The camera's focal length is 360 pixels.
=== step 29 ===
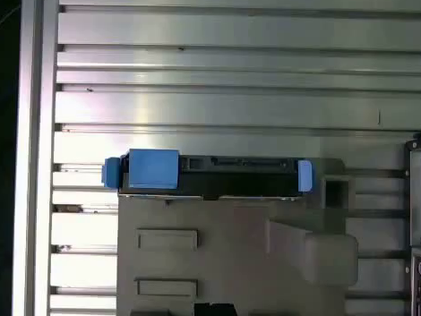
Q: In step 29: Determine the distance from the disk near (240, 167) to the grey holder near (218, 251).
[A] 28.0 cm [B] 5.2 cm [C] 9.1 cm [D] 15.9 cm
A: [D] 15.9 cm
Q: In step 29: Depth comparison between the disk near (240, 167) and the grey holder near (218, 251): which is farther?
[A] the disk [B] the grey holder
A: [B] the grey holder
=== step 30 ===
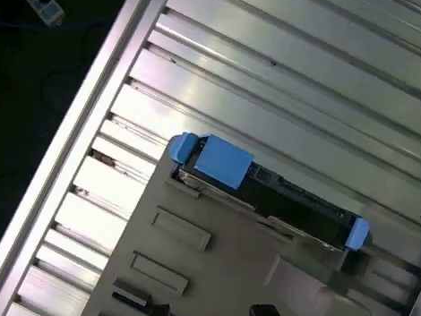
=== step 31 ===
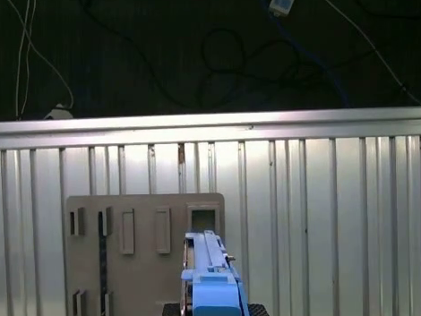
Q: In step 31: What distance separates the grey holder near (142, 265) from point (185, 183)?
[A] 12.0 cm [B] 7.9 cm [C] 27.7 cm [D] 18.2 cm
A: [A] 12.0 cm
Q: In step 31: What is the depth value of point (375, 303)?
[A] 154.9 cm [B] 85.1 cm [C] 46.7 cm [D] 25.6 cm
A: [C] 46.7 cm
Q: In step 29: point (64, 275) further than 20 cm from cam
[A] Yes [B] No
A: [A] Yes
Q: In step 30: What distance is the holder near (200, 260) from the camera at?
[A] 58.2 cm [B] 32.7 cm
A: [B] 32.7 cm
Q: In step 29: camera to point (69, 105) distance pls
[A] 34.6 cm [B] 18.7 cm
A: [A] 34.6 cm
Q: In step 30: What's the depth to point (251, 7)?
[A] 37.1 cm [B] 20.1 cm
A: [A] 37.1 cm
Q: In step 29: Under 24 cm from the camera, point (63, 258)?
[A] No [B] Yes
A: [A] No
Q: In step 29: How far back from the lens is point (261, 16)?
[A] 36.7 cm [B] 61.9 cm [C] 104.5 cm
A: [A] 36.7 cm
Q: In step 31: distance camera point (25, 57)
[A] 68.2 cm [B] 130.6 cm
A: [B] 130.6 cm
